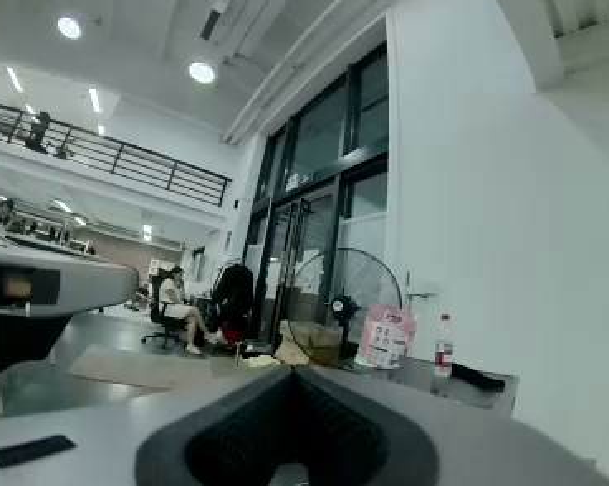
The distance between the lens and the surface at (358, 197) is 270cm.
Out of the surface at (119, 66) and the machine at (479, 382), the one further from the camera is the surface at (119, 66).
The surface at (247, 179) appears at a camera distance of 475cm.
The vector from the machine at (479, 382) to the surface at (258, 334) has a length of 316cm.
